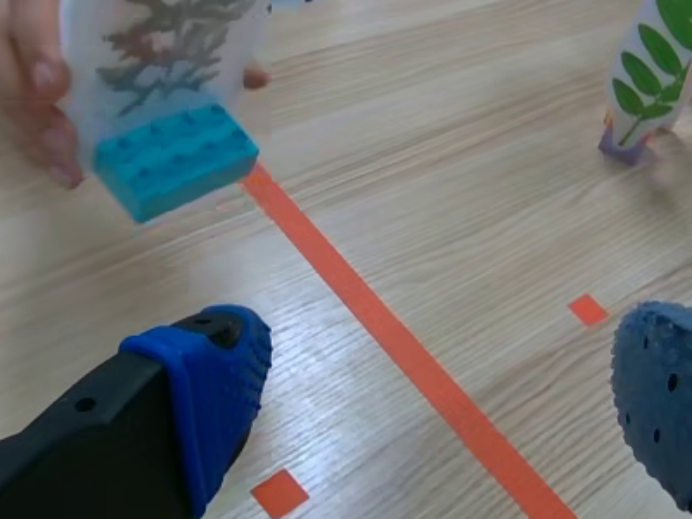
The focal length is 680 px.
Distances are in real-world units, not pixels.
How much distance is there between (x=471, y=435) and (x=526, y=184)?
0.711 feet

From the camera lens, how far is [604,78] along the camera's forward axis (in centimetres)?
60.1

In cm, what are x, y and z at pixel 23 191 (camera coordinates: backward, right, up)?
(-44.4, -20.3, 4.2)

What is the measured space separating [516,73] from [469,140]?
11.5cm

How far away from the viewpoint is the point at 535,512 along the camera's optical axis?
0.32 m

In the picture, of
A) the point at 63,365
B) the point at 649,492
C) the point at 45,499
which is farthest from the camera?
the point at 63,365

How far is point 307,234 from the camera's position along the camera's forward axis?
1.433ft

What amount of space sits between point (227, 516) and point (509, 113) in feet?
1.27

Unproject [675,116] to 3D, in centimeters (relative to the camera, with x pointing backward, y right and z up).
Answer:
(-51.7, 25.5, 11.1)

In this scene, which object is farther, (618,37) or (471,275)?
(618,37)

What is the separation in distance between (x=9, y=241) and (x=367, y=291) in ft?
0.70

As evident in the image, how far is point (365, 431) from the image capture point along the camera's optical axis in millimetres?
342

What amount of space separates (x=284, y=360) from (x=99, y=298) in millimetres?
112

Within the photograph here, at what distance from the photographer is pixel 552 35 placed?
645 millimetres

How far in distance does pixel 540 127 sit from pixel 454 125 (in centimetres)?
7.1

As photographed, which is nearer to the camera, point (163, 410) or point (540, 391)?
point (163, 410)

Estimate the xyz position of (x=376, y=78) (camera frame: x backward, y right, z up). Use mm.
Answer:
(-567, 26, 147)

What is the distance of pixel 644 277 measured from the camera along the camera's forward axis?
0.43 metres

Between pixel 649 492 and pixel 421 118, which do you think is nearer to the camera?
pixel 649 492

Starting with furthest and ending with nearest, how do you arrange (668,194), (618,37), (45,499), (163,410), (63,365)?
(618,37), (668,194), (63,365), (163,410), (45,499)

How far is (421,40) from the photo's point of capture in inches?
24.25

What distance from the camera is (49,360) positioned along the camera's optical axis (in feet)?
1.18

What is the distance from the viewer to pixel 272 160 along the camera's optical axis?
0.48 m
